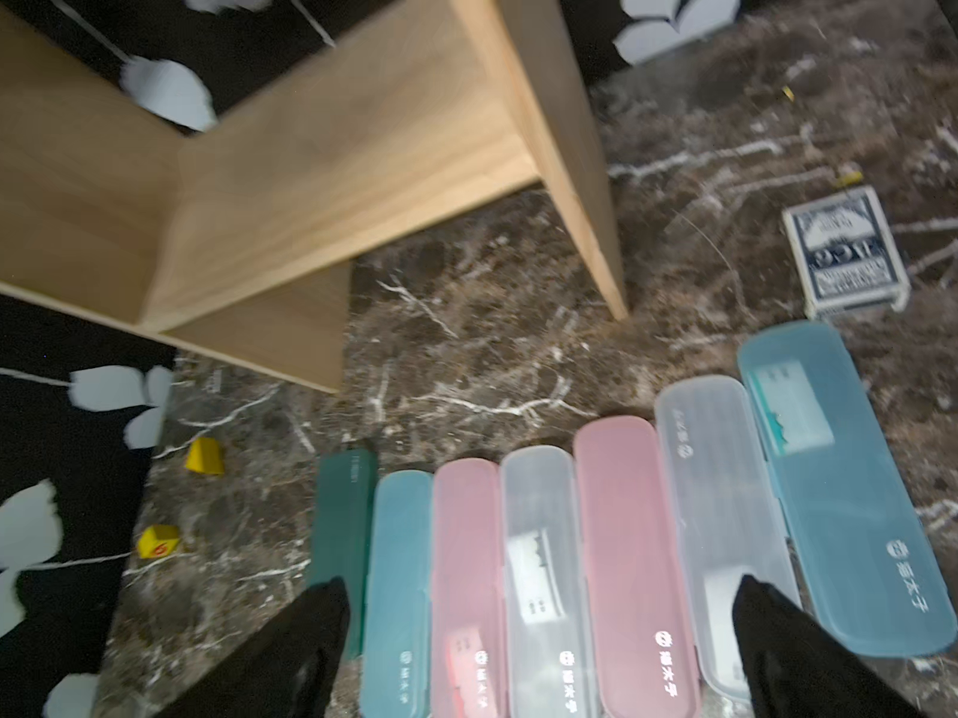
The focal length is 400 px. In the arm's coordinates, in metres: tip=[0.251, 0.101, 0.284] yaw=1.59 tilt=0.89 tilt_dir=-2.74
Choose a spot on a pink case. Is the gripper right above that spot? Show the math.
Pink case: at (642, 632)
Spot straight below the gripper: (677, 548)
Error right in the picture ≈ -0.031 m
Error up in the picture ≈ -0.056 m
Picture right, in the arm's axes = (cos(yaw), sin(yaw)) = (cos(1.59), sin(1.59)) = (-0.019, 1.000)
Picture up, in the arm's axes = (-sin(yaw), cos(yaw)) = (-1.000, -0.019)
Move = error right × picture right + error up × picture up = -0.031 × (-0.019, 1.000) + (-0.056) × (-1.000, -0.019) = (0.057, -0.030) m
Goal = tip + move = (0.251, 0.101) + (0.057, -0.030) = (0.308, 0.071) m
Length of the move = √(0.057² + (-0.030)²) = 0.064 m
Lined up (within 0.02 m)? 0.064 ≥ 0.02, so no
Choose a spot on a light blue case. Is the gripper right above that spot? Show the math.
Light blue case: at (878, 589)
Spot straight below the gripper: (677, 548)
Error right in the picture ≈ 0.124 m
Error up in the picture ≈ -0.019 m
Picture right, in the arm's axes = (cos(yaw), sin(yaw)) = (cos(1.59), sin(1.59)) = (-0.019, 1.000)
Picture up, in the arm's axes = (-sin(yaw), cos(yaw)) = (-1.000, -0.019)
Move = error right × picture right + error up × picture up = 0.124 × (-0.019, 1.000) + (-0.019) × (-1.000, -0.019) = (0.017, 0.124) m
Goal = tip + move = (0.251, 0.101) + (0.017, 0.124) = (0.268, 0.225) m
Length of the move = √(0.017² + 0.124²) = 0.125 m
Lined up (within 0.02 m)? 0.125 ≥ 0.02, so no
